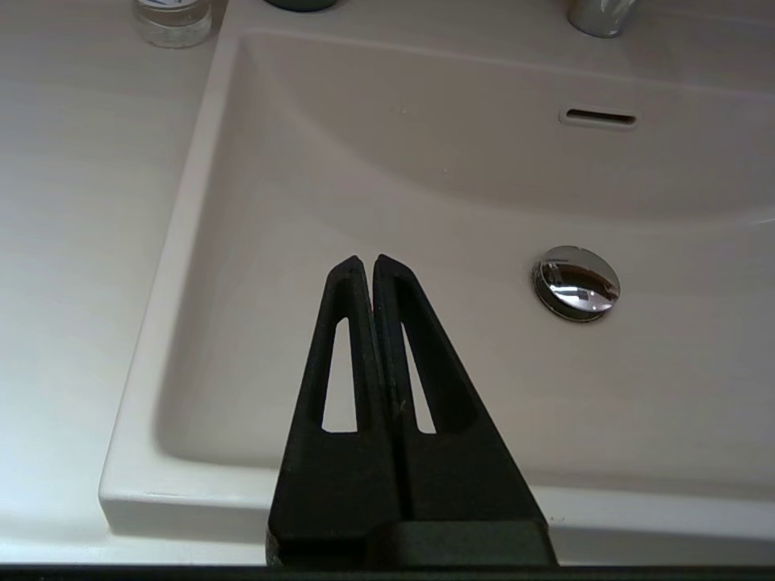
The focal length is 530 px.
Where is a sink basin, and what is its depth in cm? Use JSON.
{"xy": [477, 146], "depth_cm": 44.1}
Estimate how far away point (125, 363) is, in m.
0.311
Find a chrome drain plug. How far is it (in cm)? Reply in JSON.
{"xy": [574, 275], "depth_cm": 43.6}
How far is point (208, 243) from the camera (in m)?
0.313
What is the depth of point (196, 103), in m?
0.428
